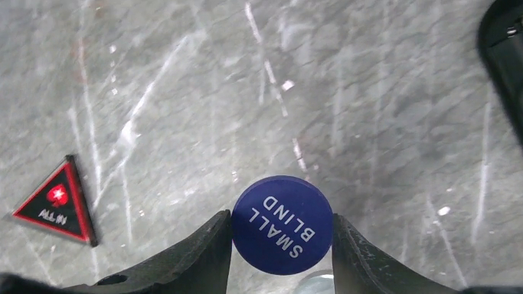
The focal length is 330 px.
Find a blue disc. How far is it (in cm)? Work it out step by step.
Location: (282, 226)
Edges: (282, 176), (282, 275)
Span in the image = 275 - 176 = 99 px
Physical span ~ 4.5 cm
Distance from the camera = focal length * physical span / span in the image = 330 * 4.5 / 99 = 15.0 cm
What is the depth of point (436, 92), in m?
0.228
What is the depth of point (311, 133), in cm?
23.5
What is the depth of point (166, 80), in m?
0.235
